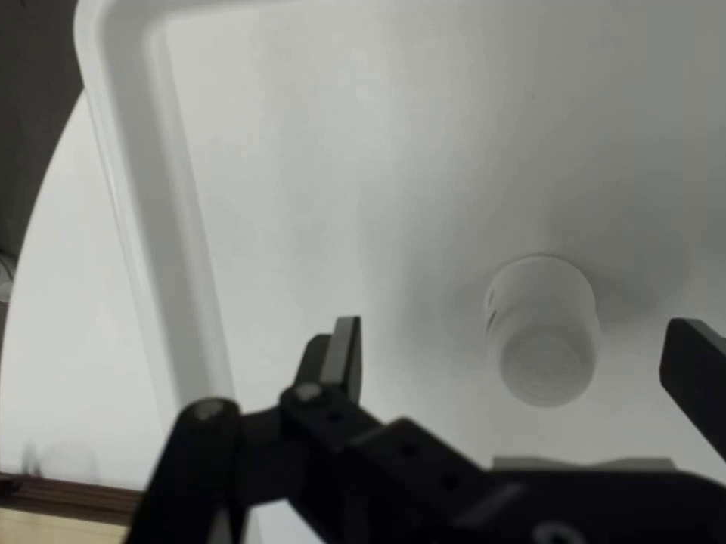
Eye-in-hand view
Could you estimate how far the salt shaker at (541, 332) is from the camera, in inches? Approx. 6.3 in
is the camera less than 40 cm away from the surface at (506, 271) Yes
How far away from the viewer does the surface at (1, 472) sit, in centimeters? Approx. 33.9 cm
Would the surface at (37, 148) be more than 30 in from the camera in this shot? Yes
